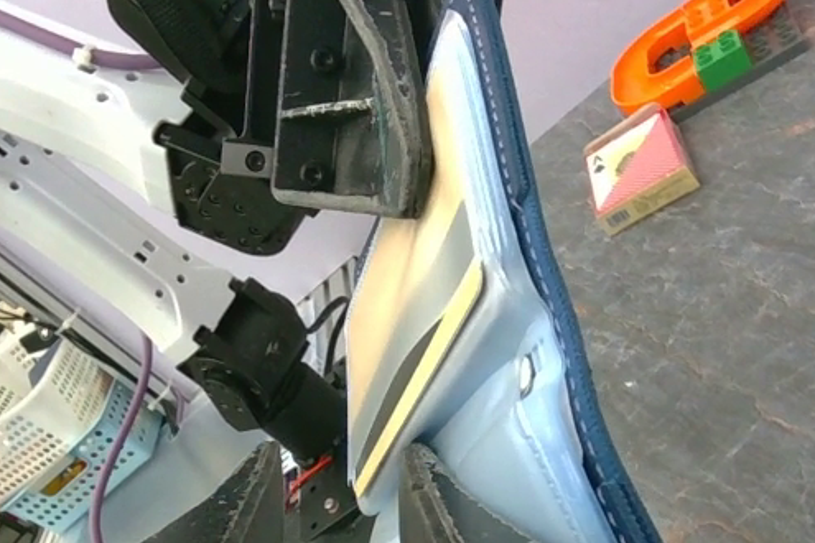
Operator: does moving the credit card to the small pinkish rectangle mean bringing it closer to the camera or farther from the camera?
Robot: farther
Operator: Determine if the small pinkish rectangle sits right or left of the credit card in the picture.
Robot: right
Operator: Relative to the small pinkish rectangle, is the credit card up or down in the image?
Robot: down
